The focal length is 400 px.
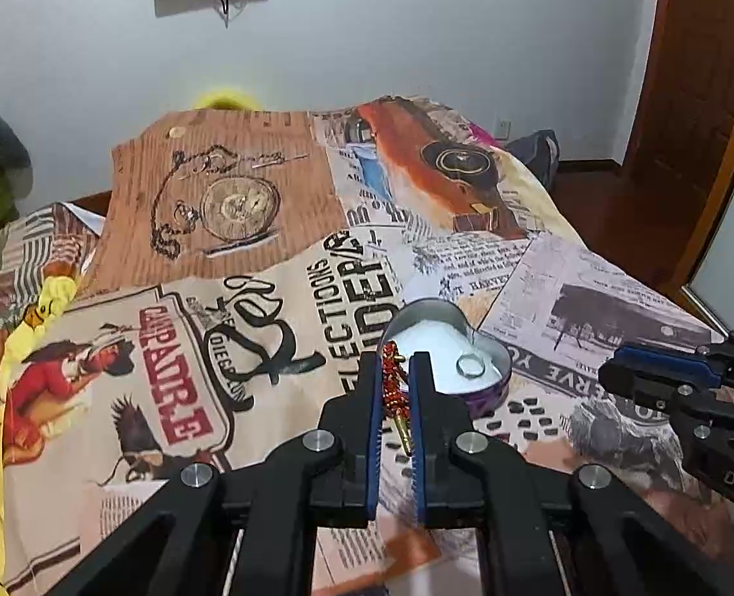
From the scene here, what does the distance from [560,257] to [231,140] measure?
56.4 centimetres

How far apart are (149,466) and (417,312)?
9.37 inches

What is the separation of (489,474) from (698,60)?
213.6 cm

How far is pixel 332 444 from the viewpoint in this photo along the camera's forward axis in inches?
3.17

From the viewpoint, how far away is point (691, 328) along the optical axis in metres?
0.28

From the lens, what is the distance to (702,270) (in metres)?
0.97

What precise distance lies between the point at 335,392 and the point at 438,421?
19.8 centimetres

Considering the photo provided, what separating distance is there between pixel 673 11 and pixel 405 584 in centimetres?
229.7

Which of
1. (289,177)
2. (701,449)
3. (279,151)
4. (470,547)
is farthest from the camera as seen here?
(279,151)

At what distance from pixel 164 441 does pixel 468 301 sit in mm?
284

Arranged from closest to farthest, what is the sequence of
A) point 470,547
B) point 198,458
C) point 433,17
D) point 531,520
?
point 531,520, point 470,547, point 198,458, point 433,17

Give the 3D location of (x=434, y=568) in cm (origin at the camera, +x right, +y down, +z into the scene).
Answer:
(3.3, 14.8, 17.6)

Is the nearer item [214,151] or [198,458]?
[198,458]

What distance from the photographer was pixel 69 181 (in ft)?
4.05

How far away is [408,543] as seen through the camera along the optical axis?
192 mm

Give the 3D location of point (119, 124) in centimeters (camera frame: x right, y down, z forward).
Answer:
(-95.5, -62.7, 117.9)

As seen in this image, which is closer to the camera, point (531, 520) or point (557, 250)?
point (531, 520)

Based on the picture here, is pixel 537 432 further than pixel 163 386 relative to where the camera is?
No

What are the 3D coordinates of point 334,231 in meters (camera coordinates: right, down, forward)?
(-0.045, -0.092, 0.546)

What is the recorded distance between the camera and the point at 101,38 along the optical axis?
3.083ft

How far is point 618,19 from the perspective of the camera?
1300 millimetres

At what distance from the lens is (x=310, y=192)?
0.59 metres

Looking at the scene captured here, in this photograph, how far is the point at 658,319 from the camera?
30.6 cm
